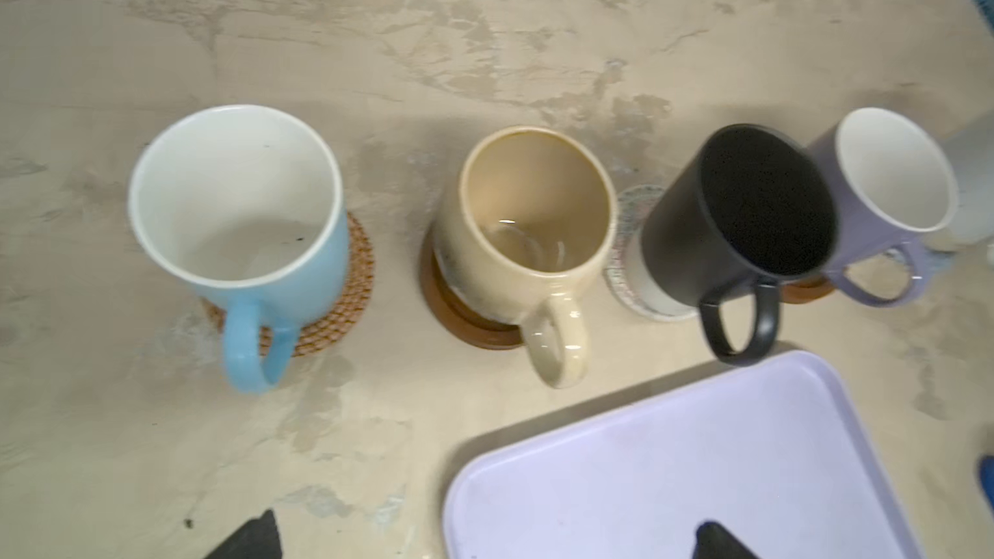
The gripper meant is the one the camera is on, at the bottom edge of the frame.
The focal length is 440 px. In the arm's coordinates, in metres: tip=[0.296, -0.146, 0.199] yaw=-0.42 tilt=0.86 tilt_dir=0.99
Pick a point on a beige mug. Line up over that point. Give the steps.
Beige mug: at (554, 207)
Spot straight below the gripper: (435, 509)
Gap right in the image: about 0.065 m
Gap up in the image: about 0.166 m
Image right, in the arm's axes = (cos(yaw), sin(yaw)) = (cos(-0.42), sin(-0.42)) = (0.913, -0.408)
Image up, in the arm's axes = (-sin(yaw), cos(yaw)) = (0.408, 0.913)
Move = gap right * image right + gap up * image up = 0.065 * (0.913, -0.408) + 0.166 * (0.408, 0.913) = (0.127, 0.125) m
New position = tip + move = (0.296, -0.146) + (0.127, 0.125) = (0.423, -0.021) m
Length of the move = sqrt(0.127^2 + 0.125^2) = 0.178 m
Lined up before the move (within 0.02 m)? 0.178 >= 0.02, so no
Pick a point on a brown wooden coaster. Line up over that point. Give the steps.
Brown wooden coaster: at (363, 283)
Spot straight below the gripper: (435, 509)
Gap right in the image: about -0.053 m
Gap up in the image: about 0.130 m
Image right, in the arm's axes = (cos(yaw), sin(yaw)) = (cos(-0.42), sin(-0.42)) = (0.913, -0.408)
Image up, in the arm's axes = (-sin(yaw), cos(yaw)) = (0.408, 0.913)
Move = gap right * image right + gap up * image up = -0.053 * (0.913, -0.408) + 0.130 * (0.408, 0.913) = (0.005, 0.140) m
New position = tip + move = (0.296, -0.146) + (0.005, 0.140) = (0.301, -0.006) m
Length of the move = sqrt(0.005^2 + 0.140^2) = 0.140 m
Lined up before the move (within 0.02 m)? 0.140 >= 0.02, so no
